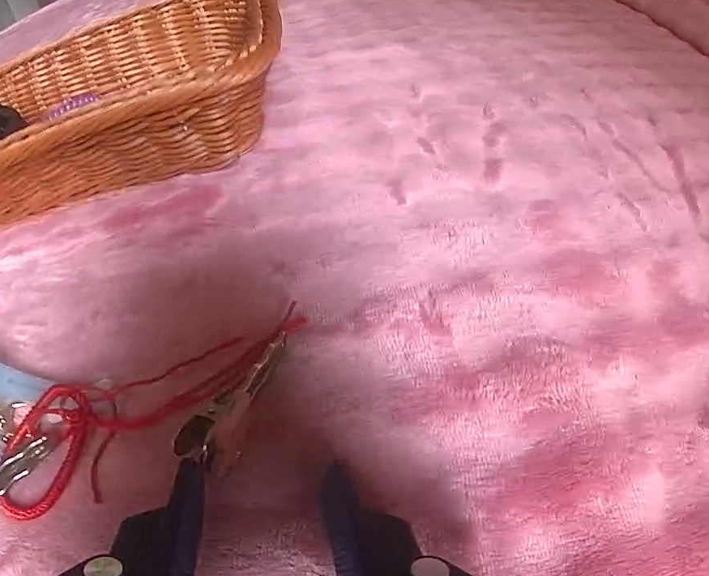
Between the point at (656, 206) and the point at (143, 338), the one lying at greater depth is the point at (656, 206).
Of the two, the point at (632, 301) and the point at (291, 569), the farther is the point at (632, 301).
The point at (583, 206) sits 0.192 m from the camera.
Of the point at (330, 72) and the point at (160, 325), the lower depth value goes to the point at (160, 325).
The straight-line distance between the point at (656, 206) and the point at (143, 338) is 0.219 m.
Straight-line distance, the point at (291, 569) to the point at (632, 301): 0.140 m.
